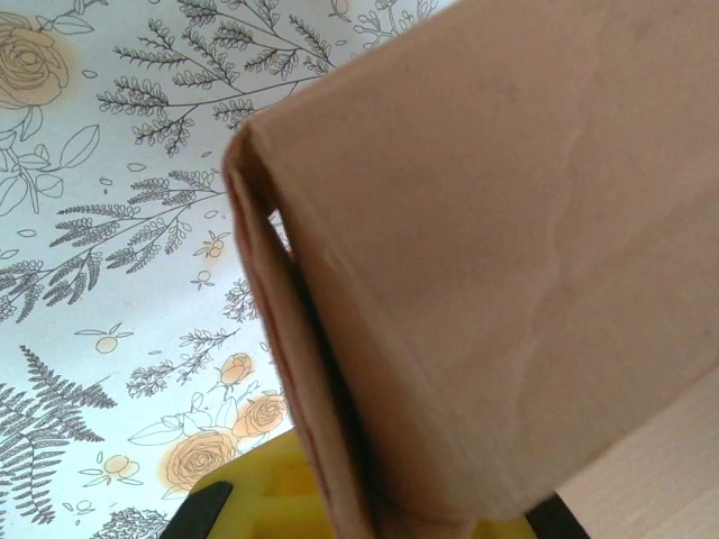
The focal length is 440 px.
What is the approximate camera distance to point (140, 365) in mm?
210

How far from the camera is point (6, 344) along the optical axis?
0.18 meters

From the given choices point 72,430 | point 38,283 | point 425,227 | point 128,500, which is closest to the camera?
point 425,227

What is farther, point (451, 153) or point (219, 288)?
point (219, 288)

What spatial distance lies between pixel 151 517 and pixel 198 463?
0.121ft

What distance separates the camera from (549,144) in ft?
0.21

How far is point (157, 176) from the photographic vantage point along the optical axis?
0.19 metres

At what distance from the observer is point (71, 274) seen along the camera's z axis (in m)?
0.18

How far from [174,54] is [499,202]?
0.17 metres

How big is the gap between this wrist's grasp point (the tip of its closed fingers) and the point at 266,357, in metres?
0.16

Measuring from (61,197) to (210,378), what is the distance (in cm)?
11.3

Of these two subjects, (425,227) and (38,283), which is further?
(38,283)

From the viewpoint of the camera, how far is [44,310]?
0.18m

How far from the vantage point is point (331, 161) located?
2.40 inches

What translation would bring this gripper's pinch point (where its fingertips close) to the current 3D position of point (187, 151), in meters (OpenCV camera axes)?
(-0.079, -0.087, 0.097)

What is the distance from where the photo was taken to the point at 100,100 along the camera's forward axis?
0.17 m

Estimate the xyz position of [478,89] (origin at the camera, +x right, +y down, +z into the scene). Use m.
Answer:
(0.017, -0.027, 0.065)

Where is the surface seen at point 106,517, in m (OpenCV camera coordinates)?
(-0.133, 0.128, 0.224)

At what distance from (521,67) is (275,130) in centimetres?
3.8

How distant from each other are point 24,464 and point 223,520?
0.20 meters

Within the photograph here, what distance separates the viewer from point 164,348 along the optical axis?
0.21 metres

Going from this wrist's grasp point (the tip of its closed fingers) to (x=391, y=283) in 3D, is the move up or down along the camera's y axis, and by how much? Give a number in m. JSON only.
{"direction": "up", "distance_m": 0.033}

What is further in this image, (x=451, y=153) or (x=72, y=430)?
(x=72, y=430)

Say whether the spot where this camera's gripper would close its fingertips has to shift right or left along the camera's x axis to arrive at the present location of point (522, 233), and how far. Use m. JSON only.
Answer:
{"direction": "right", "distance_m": 0.020}

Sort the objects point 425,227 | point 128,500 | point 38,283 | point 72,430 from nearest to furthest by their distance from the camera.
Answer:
1. point 425,227
2. point 38,283
3. point 72,430
4. point 128,500

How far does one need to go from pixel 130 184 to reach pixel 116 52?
5.1 cm

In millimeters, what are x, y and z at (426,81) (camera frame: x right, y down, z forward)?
(9, -28, 65)
